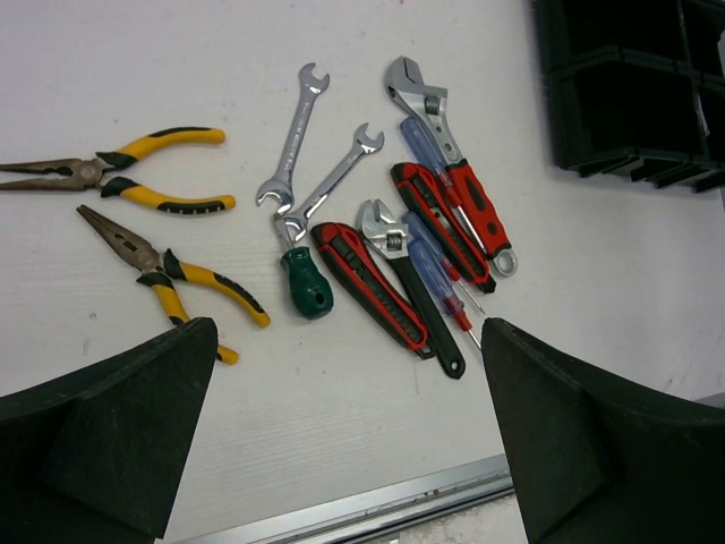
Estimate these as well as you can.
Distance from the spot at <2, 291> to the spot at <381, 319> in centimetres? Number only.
28.1
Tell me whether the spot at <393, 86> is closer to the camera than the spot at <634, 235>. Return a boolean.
true
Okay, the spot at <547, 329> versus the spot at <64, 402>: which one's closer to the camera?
spot at <64, 402>
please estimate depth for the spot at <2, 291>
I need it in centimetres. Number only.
29.9
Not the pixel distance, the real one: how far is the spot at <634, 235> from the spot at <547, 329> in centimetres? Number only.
20.4
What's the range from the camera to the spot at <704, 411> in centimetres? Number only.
7.0
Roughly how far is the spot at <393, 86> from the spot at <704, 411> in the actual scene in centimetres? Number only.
42.7
